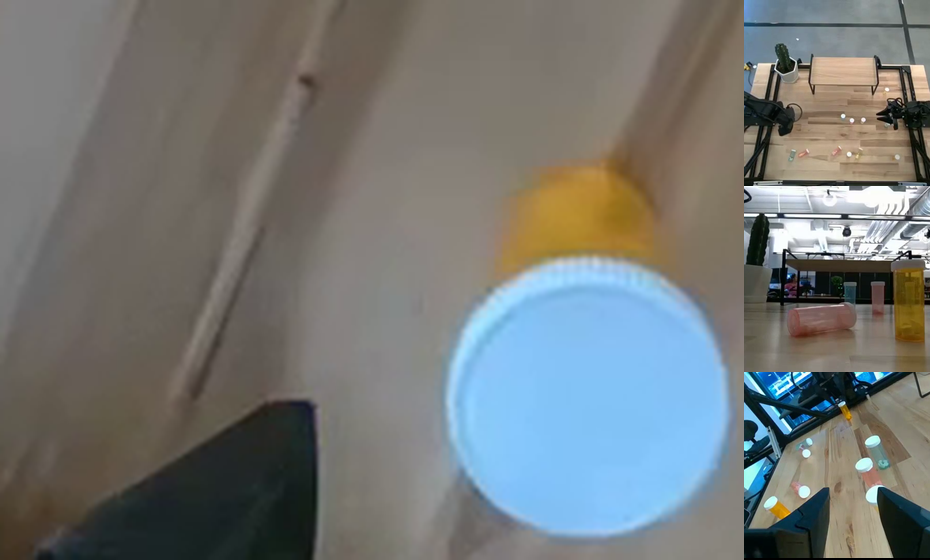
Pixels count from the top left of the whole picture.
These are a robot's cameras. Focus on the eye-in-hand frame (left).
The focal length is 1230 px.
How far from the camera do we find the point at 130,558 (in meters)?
0.076

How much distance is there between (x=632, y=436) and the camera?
0.130 meters

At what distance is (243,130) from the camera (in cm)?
18.3

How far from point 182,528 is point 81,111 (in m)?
0.118

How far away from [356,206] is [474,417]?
61mm

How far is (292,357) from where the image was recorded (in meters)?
0.194

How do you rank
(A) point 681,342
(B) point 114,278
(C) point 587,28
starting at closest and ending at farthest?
(A) point 681,342 < (C) point 587,28 < (B) point 114,278

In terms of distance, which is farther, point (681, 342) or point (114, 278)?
point (114, 278)

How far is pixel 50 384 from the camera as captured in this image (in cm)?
20.2

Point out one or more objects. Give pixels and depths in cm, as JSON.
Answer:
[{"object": "white cap", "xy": [587, 395], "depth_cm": 12.9}]

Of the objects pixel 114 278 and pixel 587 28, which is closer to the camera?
pixel 587 28

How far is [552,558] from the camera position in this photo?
0.199m

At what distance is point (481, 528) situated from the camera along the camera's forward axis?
0.199 metres

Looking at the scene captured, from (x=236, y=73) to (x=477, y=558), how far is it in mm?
86

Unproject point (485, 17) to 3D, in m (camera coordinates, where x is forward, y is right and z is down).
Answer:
(0.173, 0.016, -0.037)

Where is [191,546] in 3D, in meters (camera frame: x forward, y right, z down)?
(0.077, -0.011, 0.016)

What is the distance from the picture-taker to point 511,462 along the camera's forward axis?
0.132m

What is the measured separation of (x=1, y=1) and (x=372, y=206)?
0.061 m
